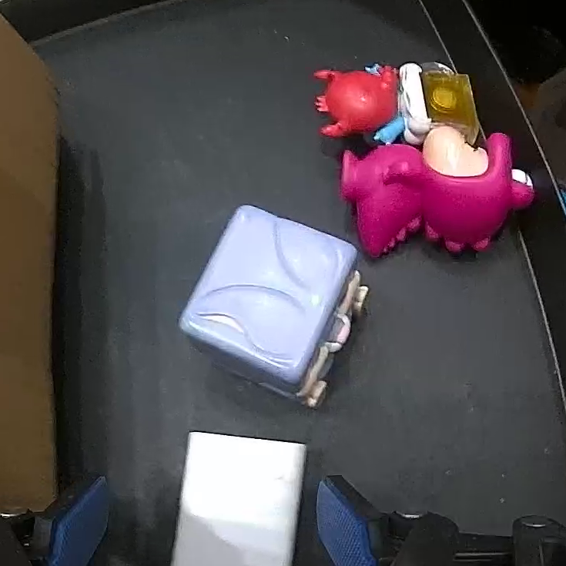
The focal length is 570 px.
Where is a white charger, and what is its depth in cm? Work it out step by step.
Location: (241, 517)
Edges: (177, 523), (294, 539)
Span in the image = √((294 - 177)² + (539 - 523)²) = 118 px
Real span ≈ 3.7 cm
Distance from the camera = focal length × real span / span in the image = 570 × 3.7 / 118 = 17.9 cm
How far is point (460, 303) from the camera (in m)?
0.19
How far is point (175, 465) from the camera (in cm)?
19.7
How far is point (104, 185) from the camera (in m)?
0.23
